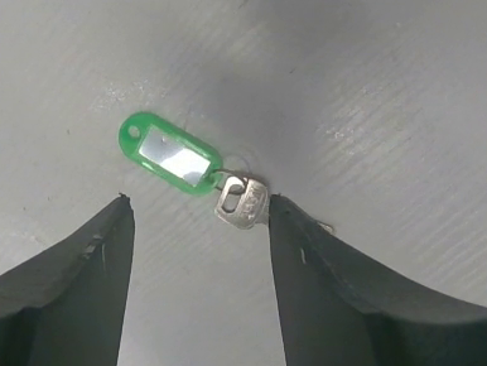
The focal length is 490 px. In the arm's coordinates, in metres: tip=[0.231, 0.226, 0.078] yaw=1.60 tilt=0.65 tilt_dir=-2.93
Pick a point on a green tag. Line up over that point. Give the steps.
Green tag: at (157, 144)
Going straight down, the gripper lands at: (223, 153)
Gap right in the picture: about -0.029 m
Gap up in the picture: about 0.004 m
Picture right, in the arm's axes = (cos(yaw), sin(yaw)) = (cos(1.60), sin(1.60)) = (-0.029, 1.000)
Picture up, in the arm's axes = (-sin(yaw), cos(yaw)) = (-1.000, -0.029)
Move = gap right * picture right + gap up * picture up = -0.029 * (-0.029, 1.000) + 0.004 * (-1.000, -0.029) = (-0.003, -0.029) m
New position = tip + move = (0.231, 0.226) + (-0.003, -0.029) = (0.228, 0.197) m
Length of the move = sqrt((-0.003)^2 + (-0.029)^2) = 0.029 m
Already lined up (within 0.02 m)? 0.029 >= 0.02, so no
